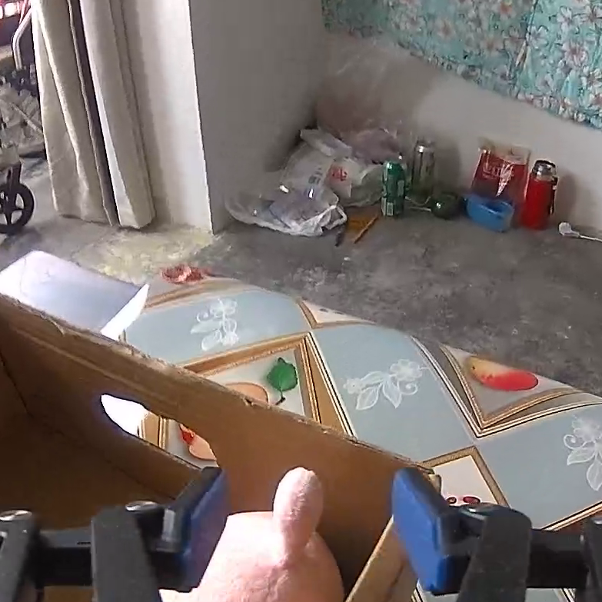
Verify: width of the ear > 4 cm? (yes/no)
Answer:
No
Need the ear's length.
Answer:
2.7 cm
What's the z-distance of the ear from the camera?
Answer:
19.3 cm
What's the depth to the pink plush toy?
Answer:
19.1 cm
